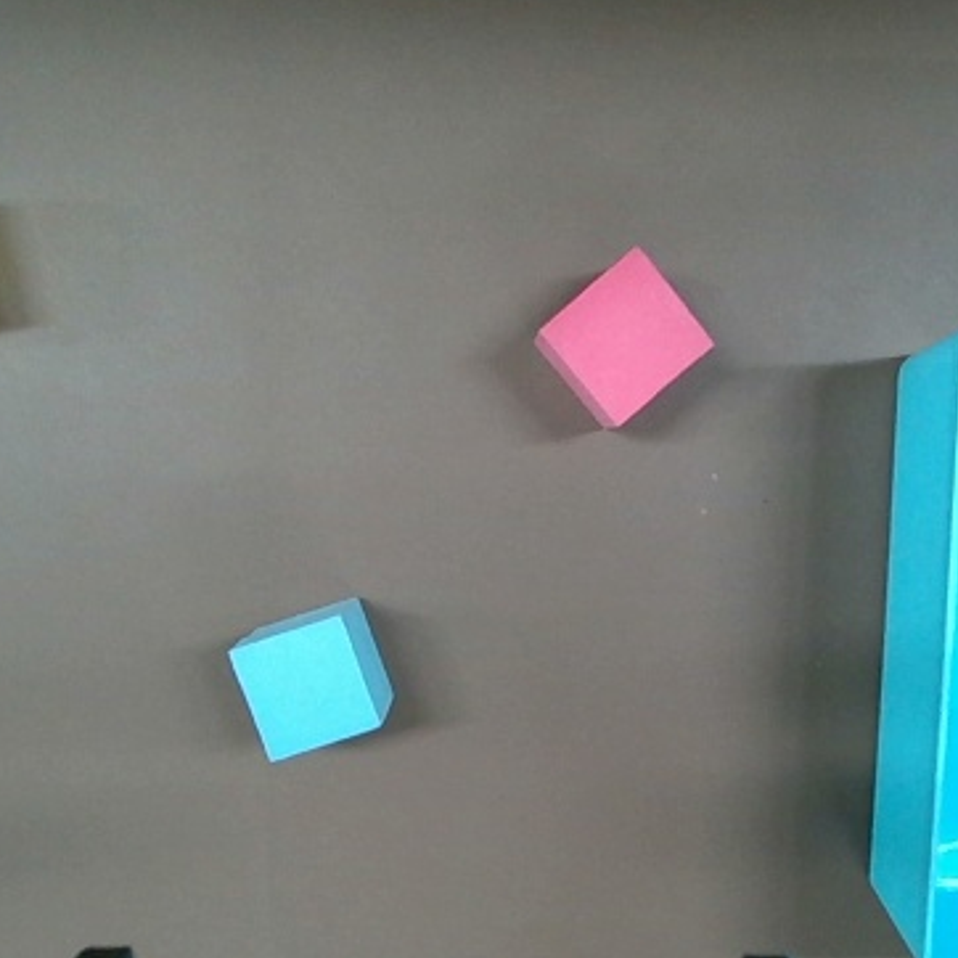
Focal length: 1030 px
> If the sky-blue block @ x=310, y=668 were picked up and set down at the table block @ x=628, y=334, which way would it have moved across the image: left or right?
right
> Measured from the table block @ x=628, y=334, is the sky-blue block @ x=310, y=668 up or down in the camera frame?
down
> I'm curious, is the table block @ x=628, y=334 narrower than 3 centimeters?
no
